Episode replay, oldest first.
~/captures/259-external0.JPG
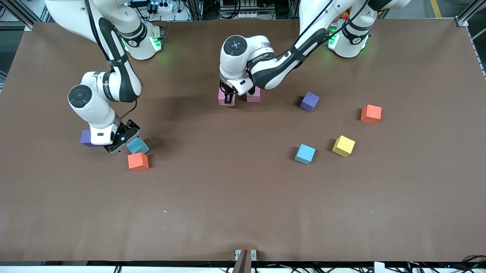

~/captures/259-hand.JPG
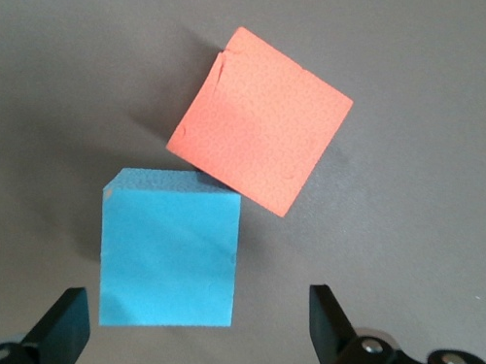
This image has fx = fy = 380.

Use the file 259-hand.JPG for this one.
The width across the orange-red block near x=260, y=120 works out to 5.9 cm.
